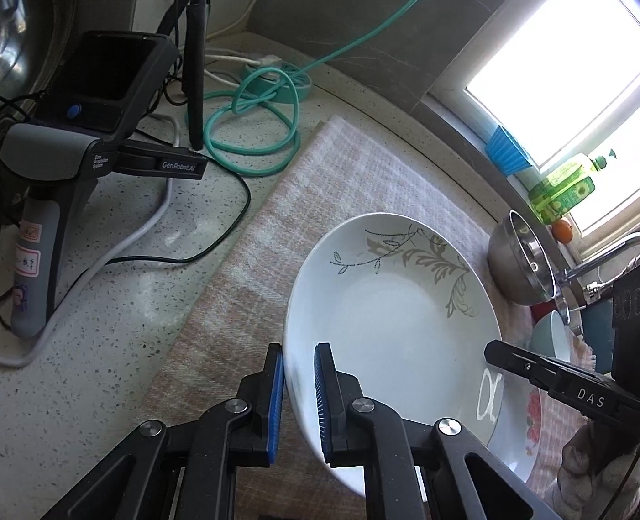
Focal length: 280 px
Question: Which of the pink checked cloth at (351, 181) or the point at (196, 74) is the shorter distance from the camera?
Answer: The point at (196, 74)

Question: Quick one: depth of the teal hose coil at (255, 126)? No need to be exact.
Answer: About 33 centimetres

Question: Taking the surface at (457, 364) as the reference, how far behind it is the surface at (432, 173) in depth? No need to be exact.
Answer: About 30 centimetres

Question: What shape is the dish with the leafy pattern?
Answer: The dish with the leafy pattern is round.

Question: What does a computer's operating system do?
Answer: It manages the computer's hardware and lets other programs run on it.

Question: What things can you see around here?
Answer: I can see white plates on a checked cloth, a metal ladle, a bottle of green liquid, a teal cable, some cords and black gripper jaws on a speckled counter.

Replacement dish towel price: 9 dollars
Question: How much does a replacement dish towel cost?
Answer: 9 dollars

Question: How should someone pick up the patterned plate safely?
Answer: Hold it gently but firmly by the rim and keep it level, since it could chip or break if dropped.

